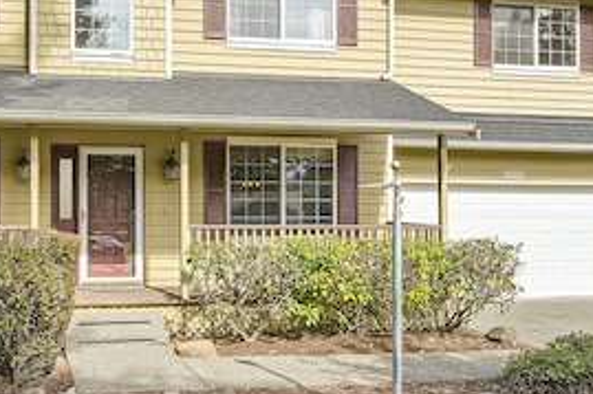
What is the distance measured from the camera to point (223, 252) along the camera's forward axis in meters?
8.89

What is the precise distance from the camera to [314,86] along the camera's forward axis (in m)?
11.1

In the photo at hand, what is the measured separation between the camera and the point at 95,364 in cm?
703

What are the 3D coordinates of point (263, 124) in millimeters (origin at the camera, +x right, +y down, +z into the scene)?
(-496, -1017, 9140)

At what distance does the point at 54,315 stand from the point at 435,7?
31.4 ft

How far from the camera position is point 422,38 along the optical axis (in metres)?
12.9

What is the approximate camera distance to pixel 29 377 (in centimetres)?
625

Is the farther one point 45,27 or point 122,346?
point 45,27

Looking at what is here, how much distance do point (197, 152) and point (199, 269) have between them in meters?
2.36

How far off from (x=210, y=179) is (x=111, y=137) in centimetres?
174

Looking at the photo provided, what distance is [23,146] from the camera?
9465 mm

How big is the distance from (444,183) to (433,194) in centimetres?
200

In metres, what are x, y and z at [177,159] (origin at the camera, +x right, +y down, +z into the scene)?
(-1.92, -0.60, 10.28)

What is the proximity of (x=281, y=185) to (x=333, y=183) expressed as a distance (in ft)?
3.04

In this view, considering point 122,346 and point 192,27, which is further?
point 192,27

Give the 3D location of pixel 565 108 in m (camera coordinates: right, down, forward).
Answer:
(5.09, -1.77, 14.12)

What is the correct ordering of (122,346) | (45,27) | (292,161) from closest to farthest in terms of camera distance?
(122,346) → (45,27) → (292,161)

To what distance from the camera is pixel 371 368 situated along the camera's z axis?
309 inches

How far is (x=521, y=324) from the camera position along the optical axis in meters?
11.2

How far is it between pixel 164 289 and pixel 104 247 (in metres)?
1.24

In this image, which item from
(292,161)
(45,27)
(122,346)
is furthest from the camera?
(292,161)

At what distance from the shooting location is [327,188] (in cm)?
1153

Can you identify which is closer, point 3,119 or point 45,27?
point 3,119
